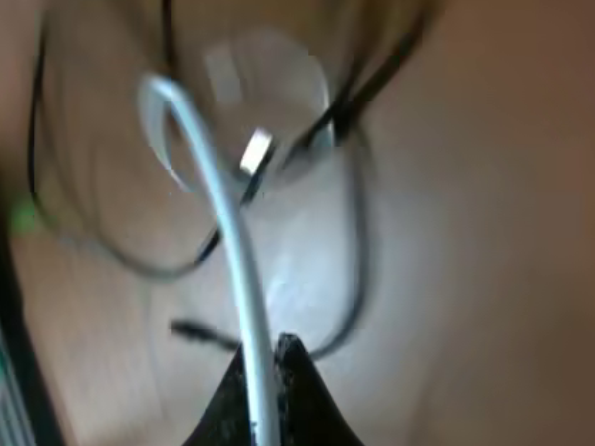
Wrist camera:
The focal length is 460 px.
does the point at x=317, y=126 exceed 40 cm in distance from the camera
No.
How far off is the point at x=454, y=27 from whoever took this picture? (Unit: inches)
7.8 in.
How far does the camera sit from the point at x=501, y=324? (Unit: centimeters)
19.7 cm.
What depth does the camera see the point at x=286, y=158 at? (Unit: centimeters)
24.2 cm.
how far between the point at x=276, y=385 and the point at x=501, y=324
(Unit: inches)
5.9 in.
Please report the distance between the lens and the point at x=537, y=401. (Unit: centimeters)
19.2 cm.
